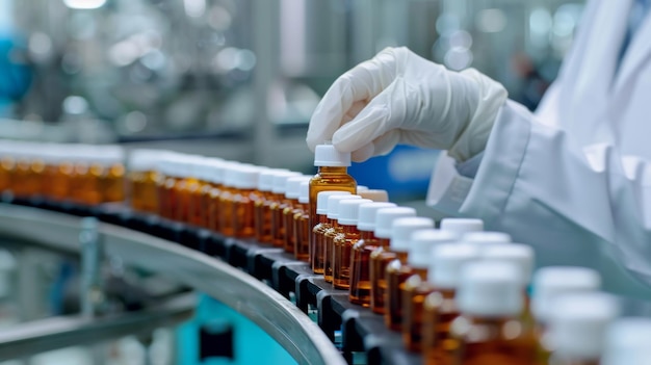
- the white bottle cap seen at 560,286 or the glove cuff in front: The white bottle cap.
- the white latex glove or the spot at pixel 199,194 in front: The white latex glove.
- the spot at pixel 400,270 or the spot at pixel 523,202 in front: The spot at pixel 400,270.
- camera depth of the amber glass bottle seen at 328,181: 40.8 inches.
- real distance the white bottle cap seen at 560,286 to the spot at pixel 400,270: 5.5 inches.
- distance between the amber glass bottle seen at 328,181 and the white latex glove seen at 407,108: 4.0 inches.
